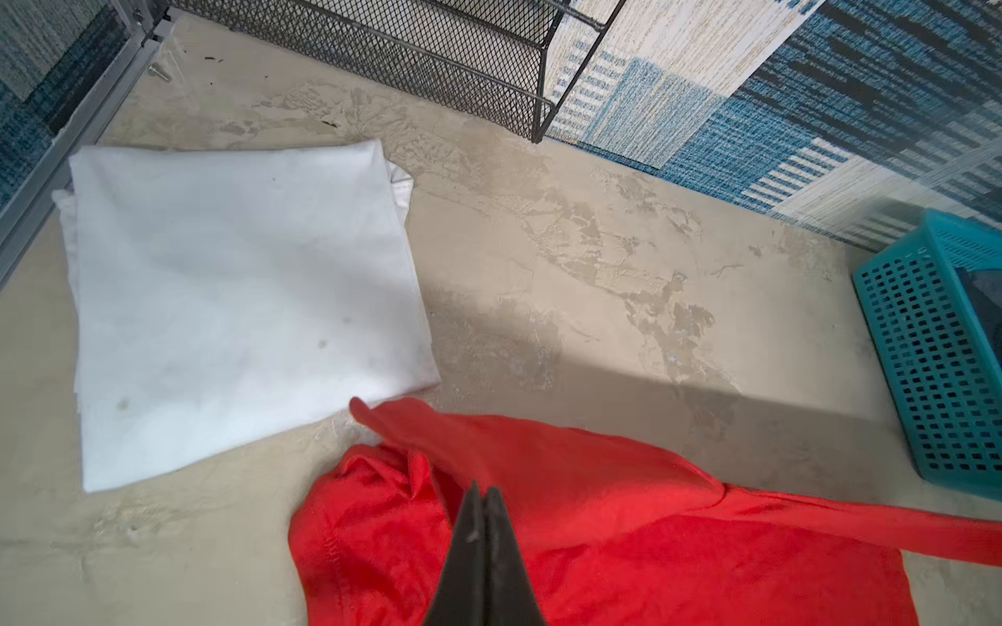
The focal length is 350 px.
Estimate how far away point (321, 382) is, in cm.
25.6
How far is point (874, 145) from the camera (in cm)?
44.3
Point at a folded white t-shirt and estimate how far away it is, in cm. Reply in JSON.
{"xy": [239, 302], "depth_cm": 25.4}
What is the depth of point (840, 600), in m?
0.329
